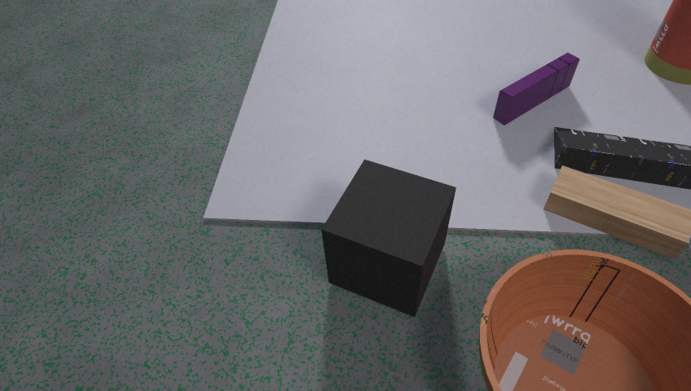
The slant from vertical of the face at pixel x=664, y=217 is 90°.
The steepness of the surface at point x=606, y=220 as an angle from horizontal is 90°.
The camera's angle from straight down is 40°.
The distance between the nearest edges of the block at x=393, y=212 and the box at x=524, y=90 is 5.4 in.
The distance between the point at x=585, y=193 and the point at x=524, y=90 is 4.2 in.
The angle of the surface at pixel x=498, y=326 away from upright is 18°.
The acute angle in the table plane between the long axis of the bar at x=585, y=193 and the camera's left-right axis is 31°.
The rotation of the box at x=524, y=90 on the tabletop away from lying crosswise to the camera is 36°.
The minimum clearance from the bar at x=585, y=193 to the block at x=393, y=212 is 3.2 in.
